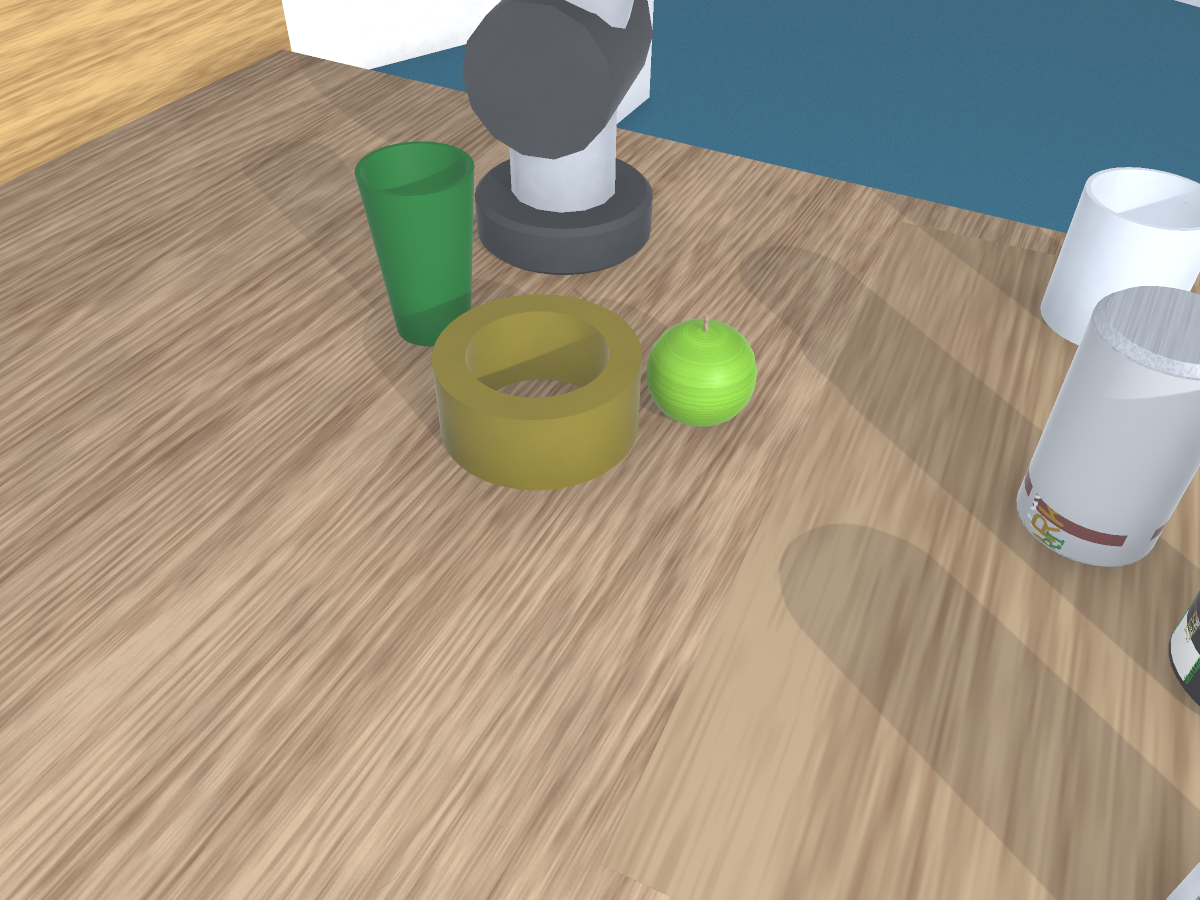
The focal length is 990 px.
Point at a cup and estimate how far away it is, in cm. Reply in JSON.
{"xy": [421, 232], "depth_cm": 54.6}
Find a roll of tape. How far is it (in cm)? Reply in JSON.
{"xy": [540, 426], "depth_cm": 48.6}
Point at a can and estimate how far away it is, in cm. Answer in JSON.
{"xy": [1120, 431], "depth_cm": 42.6}
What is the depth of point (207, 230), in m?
0.71
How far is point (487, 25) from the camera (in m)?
0.57
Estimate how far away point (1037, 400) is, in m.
0.57
